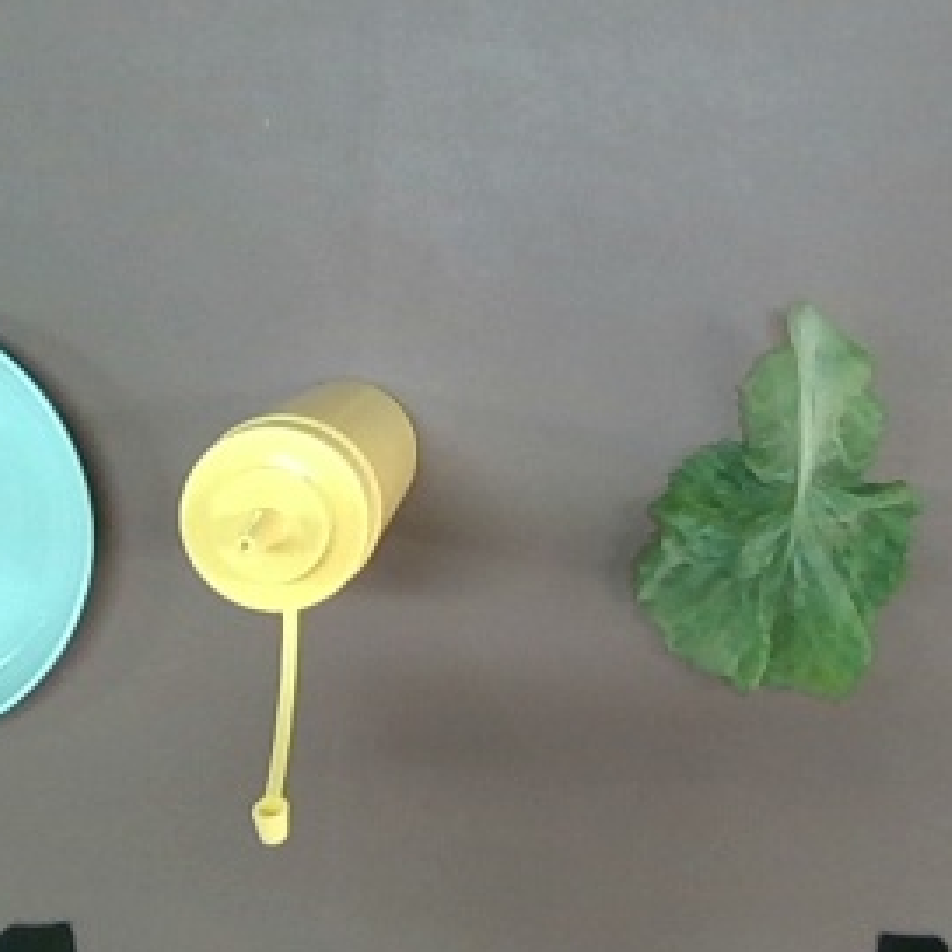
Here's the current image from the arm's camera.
Which way should the gripper drift, left or right, to steer clear of the lettuce leaf?
Left
If the gripper drifted off the yellow squeeze bottle at column 295, row 495 and ended up over the lettuce leaf, which way did it drift, left or right?
Right
